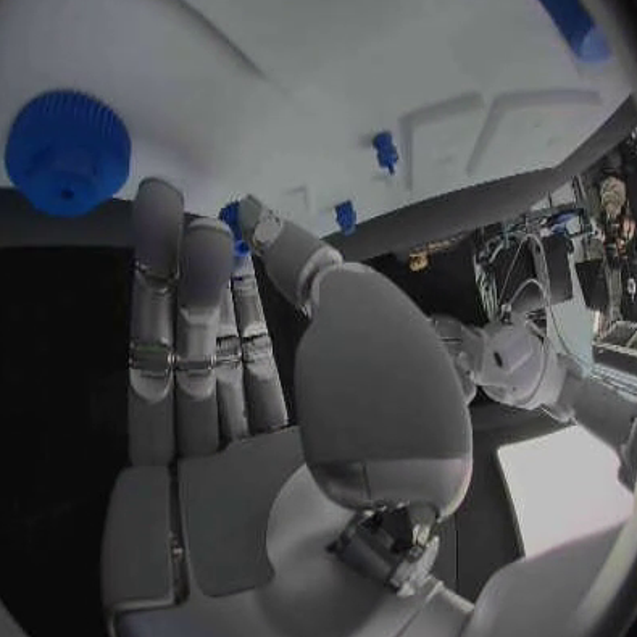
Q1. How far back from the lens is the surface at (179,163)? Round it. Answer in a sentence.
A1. The camera's distance to the surface at (179,163) comes out to 9 cm.

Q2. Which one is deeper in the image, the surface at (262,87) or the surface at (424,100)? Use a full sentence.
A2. Comparing how far the surface at (424,100) and the surface at (262,87) are from the camera, the farther is the surface at (424,100).

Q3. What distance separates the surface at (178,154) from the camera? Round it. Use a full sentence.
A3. The distance from the camera to the surface at (178,154) is 8 cm.

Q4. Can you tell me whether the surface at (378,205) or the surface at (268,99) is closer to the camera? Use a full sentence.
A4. The nearer to the camera, of the surface at (378,205) and the surface at (268,99), is the surface at (268,99).

